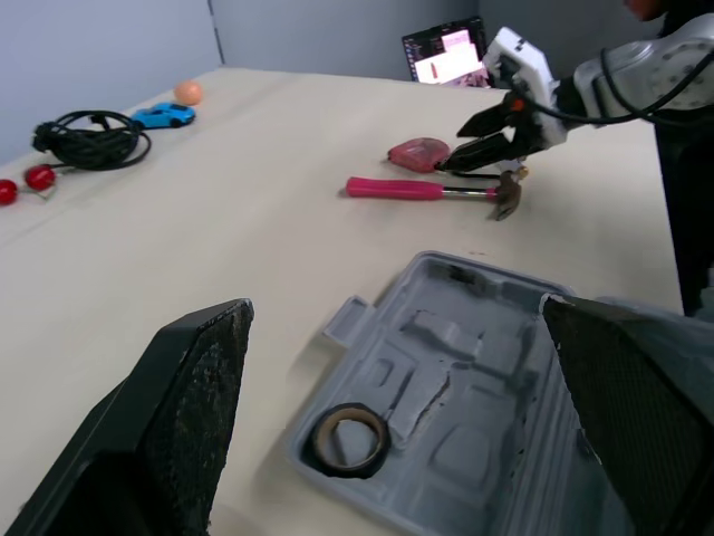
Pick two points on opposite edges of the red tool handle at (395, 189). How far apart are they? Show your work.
Physical span ~ 9.8 cm
Edges: (346, 186), (442, 192)
Span in pixels = sqrt((442 - 346)**2 + (192 - 186)**2) = 96 px
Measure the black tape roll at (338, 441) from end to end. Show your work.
Physical span ~ 4.3 cm
Edges: (309, 441), (391, 441)
Span in pixels = 391 - 309 = 82 px
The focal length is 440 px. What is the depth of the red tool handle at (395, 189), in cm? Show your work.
Distance from the camera = focal length * physical span / span in pixels = 440 * 9.8 / 96 = 44.9 cm
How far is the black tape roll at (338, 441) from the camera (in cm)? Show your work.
Distance from the camera = focal length * physical span / span in pixels = 440 * 4.3 / 82 = 23.1 cm
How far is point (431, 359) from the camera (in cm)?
27.8
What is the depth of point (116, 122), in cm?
64.8
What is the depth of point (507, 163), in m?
0.443
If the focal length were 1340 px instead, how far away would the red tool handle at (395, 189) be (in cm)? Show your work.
Distance from the camera = focal length * physical span / span in pixels = 1340 * 9.8 / 96 = 136.8 cm
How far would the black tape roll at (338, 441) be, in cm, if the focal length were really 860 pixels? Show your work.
Distance from the camera = focal length * physical span / span in pixels = 860 * 4.3 / 82 = 45.1 cm
